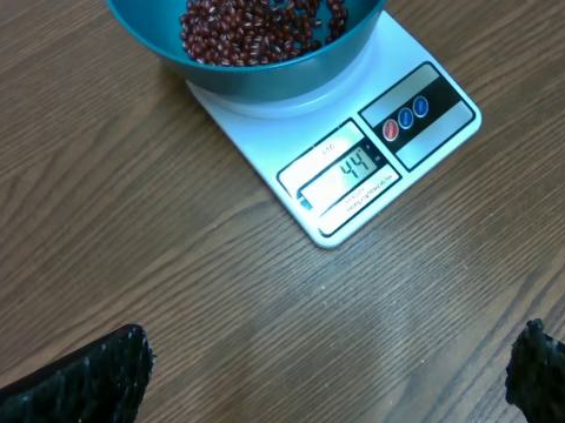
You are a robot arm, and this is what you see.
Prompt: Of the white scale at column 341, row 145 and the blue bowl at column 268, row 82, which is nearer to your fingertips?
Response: the blue bowl

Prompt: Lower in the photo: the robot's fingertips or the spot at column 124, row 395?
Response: the spot at column 124, row 395

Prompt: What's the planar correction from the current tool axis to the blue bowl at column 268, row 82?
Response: left: 3.6 cm, then up: 4.5 cm

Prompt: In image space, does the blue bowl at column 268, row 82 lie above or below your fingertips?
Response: above

